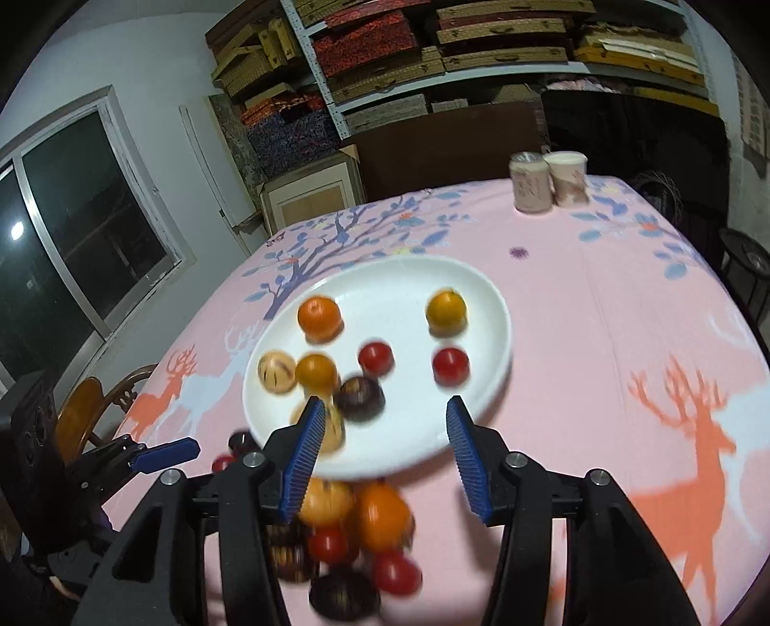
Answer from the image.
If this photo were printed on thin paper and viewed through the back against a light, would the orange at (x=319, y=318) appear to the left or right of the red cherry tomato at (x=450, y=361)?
right

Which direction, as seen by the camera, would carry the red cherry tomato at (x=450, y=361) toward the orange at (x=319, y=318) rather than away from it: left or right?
left

